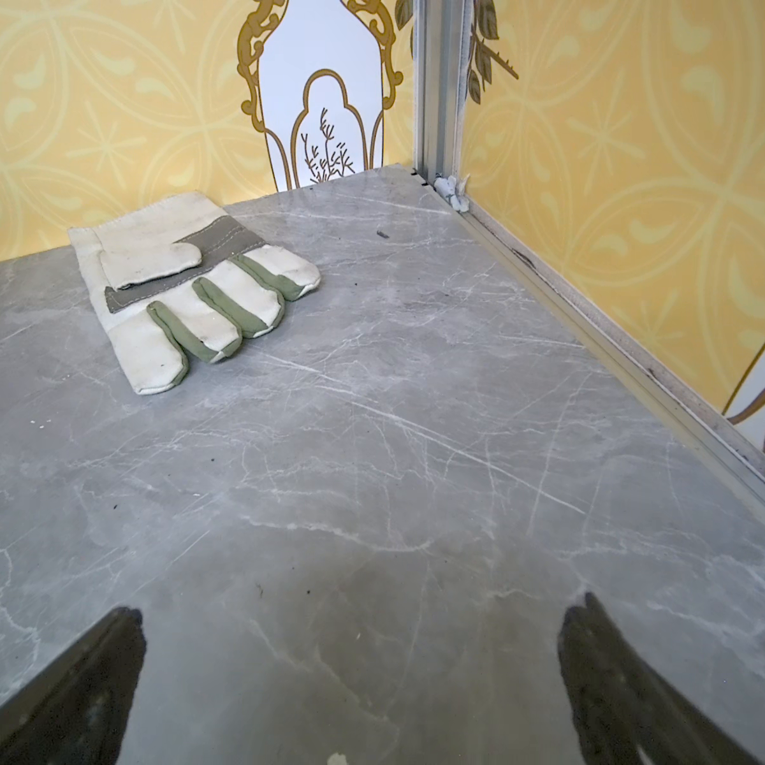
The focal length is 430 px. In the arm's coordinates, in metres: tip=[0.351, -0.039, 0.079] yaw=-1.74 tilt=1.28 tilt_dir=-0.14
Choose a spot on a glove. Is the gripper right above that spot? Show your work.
Glove: pixel (190, 291)
Spot straight below the gripper: (365, 715)
Error right in the picture ~ -0.117 m
Error up in the picture ~ 0.240 m
Picture right, in the arm's axes = (cos(yaw), sin(yaw)) = (cos(-1.74), sin(-1.74)) = (-0.168, -0.986)
Picture up, in the arm's axes = (-sin(yaw), cos(yaw)) = (0.986, -0.168)
Move = error right * picture right + error up * picture up = -0.117 * (-0.168, -0.986) + 0.240 * (0.986, -0.168) = (0.256, 0.075) m
New position = tip + move = (0.351, -0.039) + (0.256, 0.075) = (0.607, 0.036) m
Length of the move = sqrt(0.256**2 + 0.075**2) = 0.267 m
Lined up (within 0.02 m)? 0.267 >= 0.02, so no
